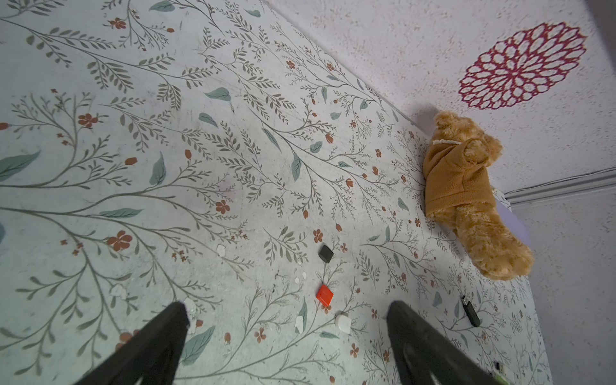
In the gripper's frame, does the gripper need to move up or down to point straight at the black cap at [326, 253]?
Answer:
down
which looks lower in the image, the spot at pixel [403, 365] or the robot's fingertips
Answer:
the spot at pixel [403, 365]
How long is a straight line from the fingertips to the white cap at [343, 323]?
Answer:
about 8.2 inches
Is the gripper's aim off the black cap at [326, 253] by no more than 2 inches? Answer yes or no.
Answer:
no
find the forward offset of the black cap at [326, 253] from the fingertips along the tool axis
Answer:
about 6.1 inches
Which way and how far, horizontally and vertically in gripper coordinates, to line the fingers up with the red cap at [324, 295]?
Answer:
1.5 inches to the right; 5.4 inches down
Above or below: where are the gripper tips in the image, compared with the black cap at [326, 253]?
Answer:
below
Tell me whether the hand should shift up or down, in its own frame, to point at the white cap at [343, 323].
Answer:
down
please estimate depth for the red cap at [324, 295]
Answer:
about 10.3 inches
